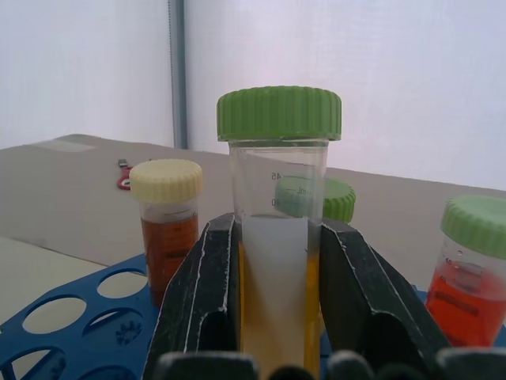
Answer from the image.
(1) Give me the width of the cream cap, please. Use a full sentence.
Solution: The real-world width of the cream cap is close to 3.2 cm.
(2) Find the depth of the cream cap. Use a full sentence.
Solution: The picture puts the cream cap at a depth of 13.9 cm.
